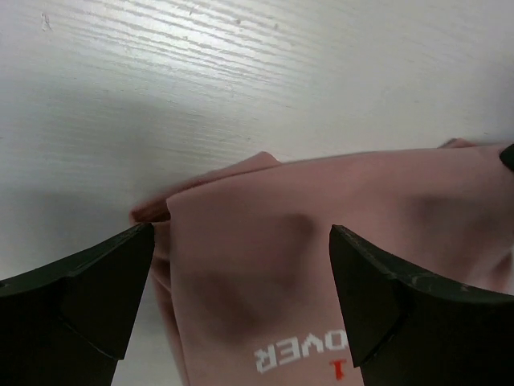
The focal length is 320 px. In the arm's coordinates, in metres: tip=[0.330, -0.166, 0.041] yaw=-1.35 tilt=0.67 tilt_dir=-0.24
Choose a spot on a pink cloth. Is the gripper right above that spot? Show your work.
Pink cloth: pixel (321, 241)
Going straight down, the gripper lands at: (234, 224)
Offset right in the picture ~ 0.046 m
Offset up in the picture ~ -0.013 m
Picture right, in the arm's axes = (cos(yaw), sin(yaw)) = (cos(-1.35), sin(-1.35)) = (0.219, -0.976)
Picture up, in the arm's axes = (-sin(yaw), cos(yaw)) = (0.976, 0.219)
Move = offset right * picture right + offset up * picture up = 0.046 * (0.219, -0.976) + (-0.013) * (0.976, 0.219) = (-0.003, -0.048) m
New position = tip + move = (0.330, -0.166) + (-0.003, -0.048) = (0.327, -0.214) m
Length of the move = sqrt((-0.003)**2 + (-0.048)**2) = 0.048 m
Lined up (within 0.02 m)? 0.048 >= 0.02, so no
